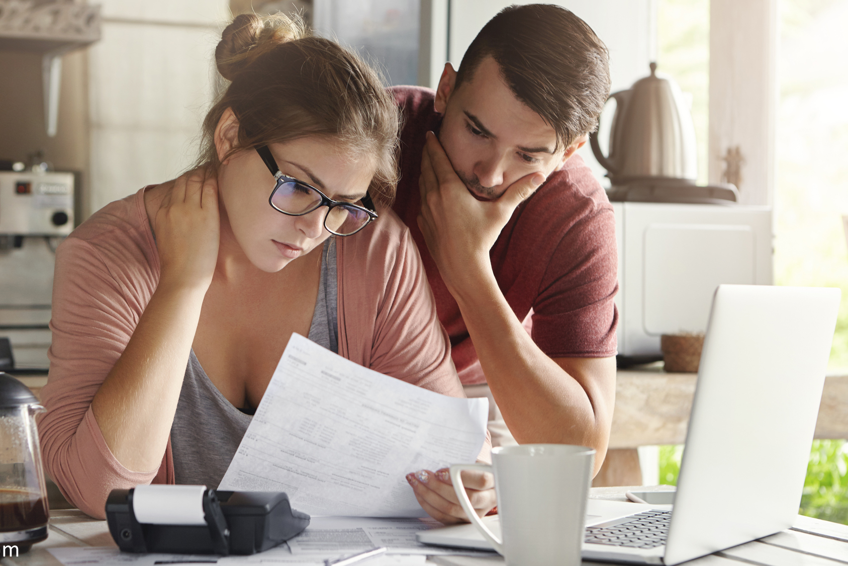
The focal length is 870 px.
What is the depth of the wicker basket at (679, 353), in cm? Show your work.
Endpoints: (660, 347), (702, 347)
True span ≈ 9.5 cm
Span in pixels = 702 − 660 = 42 px
Depth = focal length × true span / span in pixels = 870 × 9.5 / 42 = 196.8 cm
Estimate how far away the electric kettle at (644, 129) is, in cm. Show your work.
Endpoints: (651, 62), (651, 178)
True span ≈ 27.6 cm
Span in pixels = 178 − 62 = 116 px
Depth = focal length × true span / span in pixels = 870 × 27.6 / 116 = 207.0 cm
